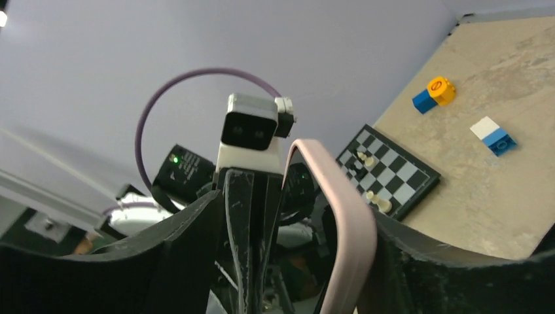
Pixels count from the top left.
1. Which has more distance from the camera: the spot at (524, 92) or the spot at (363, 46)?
The spot at (363, 46).
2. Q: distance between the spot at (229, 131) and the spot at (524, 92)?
51.9 cm.
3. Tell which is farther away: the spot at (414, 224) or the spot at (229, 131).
The spot at (414, 224).
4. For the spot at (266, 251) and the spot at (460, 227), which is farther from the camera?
The spot at (460, 227).
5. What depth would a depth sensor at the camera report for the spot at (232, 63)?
73.7 cm.
